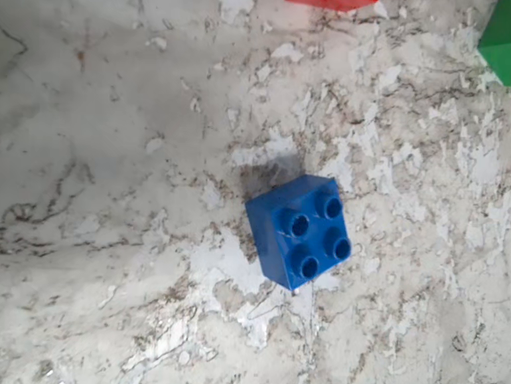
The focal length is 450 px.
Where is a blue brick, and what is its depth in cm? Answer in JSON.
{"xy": [295, 216], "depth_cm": 16.1}
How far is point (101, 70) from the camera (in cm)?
14.8
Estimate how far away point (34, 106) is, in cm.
14.0
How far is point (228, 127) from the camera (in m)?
0.171
